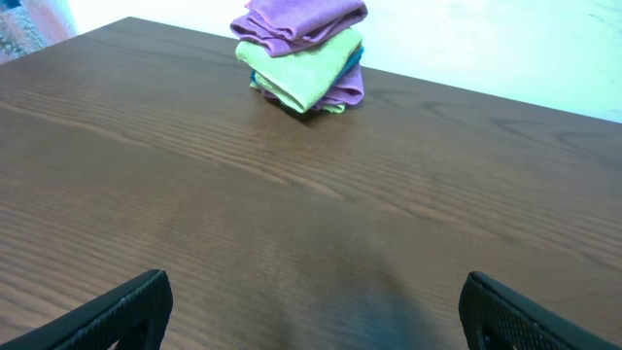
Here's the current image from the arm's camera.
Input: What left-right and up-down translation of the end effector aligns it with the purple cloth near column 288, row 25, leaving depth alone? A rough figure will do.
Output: The offset is 29 mm to the left and 67 mm up.
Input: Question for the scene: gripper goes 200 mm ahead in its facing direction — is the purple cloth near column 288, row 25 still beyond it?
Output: Yes.
